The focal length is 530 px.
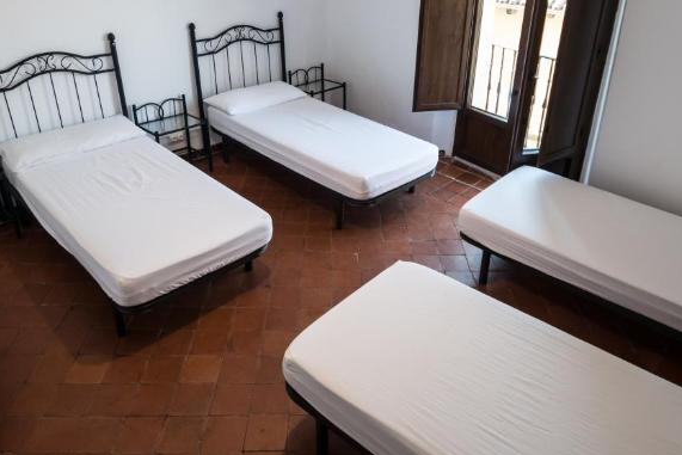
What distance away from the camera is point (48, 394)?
2.93m

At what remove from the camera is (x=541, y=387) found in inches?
90.9

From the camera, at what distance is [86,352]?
316 centimetres

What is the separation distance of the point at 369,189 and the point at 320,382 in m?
1.85

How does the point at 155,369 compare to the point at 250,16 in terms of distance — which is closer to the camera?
the point at 155,369

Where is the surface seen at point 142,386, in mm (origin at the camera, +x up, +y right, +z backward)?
(-821, -1045, -2979)

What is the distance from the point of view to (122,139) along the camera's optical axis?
4240 millimetres

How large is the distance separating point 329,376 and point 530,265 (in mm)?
1569

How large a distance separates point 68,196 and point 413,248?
2.40 m

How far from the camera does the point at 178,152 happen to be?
4999 millimetres

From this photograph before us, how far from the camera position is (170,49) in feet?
14.9

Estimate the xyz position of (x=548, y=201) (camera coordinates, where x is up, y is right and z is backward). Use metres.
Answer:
(0.19, 1.41, -3.50)

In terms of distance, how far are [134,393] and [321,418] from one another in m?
1.11

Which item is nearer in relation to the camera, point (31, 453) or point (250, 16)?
point (31, 453)

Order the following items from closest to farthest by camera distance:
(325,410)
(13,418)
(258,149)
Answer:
1. (325,410)
2. (13,418)
3. (258,149)

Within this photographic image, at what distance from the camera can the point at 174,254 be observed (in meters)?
3.07

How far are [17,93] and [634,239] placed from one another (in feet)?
14.4

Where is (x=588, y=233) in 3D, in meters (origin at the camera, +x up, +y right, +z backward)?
(-0.02, 1.52, -3.20)

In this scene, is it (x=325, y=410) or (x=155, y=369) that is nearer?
(x=325, y=410)

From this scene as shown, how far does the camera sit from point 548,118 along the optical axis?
140 inches

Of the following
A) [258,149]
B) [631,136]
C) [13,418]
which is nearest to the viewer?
[13,418]

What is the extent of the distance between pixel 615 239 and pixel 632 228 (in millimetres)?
191

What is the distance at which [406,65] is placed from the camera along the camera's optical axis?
4912 millimetres
